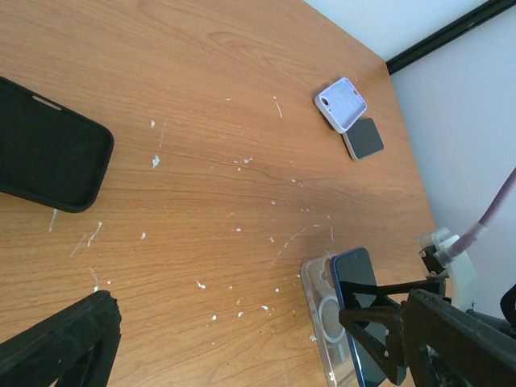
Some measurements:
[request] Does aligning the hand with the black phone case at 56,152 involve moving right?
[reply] Nope
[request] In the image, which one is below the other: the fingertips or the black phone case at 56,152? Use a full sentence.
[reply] The fingertips appear below the black phone case at 56,152 in the image.
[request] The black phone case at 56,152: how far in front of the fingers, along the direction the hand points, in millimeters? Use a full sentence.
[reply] To be level with the black phone case at 56,152, the gripper must still advance 149 mm.
